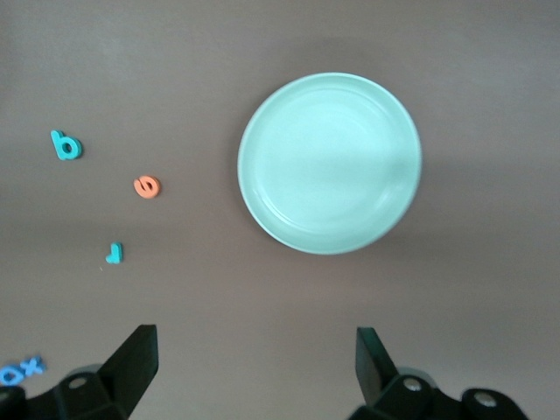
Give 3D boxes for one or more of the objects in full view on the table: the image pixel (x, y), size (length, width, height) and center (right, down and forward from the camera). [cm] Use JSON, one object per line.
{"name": "turquoise plate", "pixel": [330, 163], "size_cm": [19.6, 19.5, 2.2], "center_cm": [5.5, -4.7, 38.3]}

